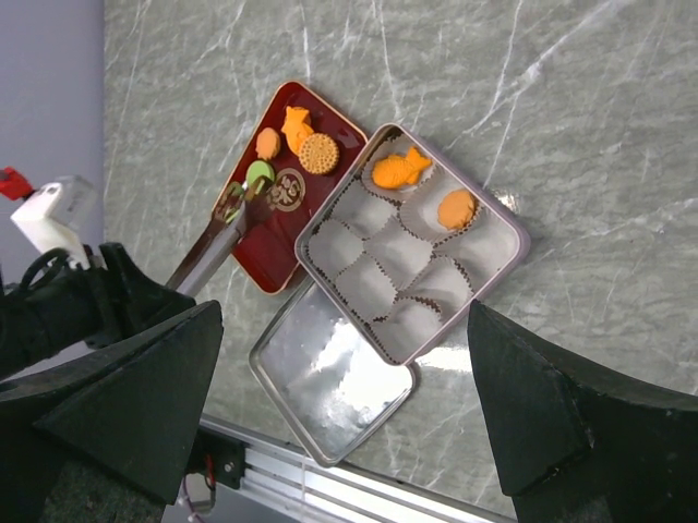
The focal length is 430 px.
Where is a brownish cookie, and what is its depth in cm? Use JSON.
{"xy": [319, 157], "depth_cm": 50.4}
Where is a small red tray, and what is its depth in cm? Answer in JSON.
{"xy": [265, 256], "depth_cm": 57.5}
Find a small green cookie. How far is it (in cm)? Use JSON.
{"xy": [260, 169], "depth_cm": 56.5}
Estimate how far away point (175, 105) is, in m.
0.672
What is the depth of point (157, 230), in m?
0.701
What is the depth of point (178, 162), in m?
0.670
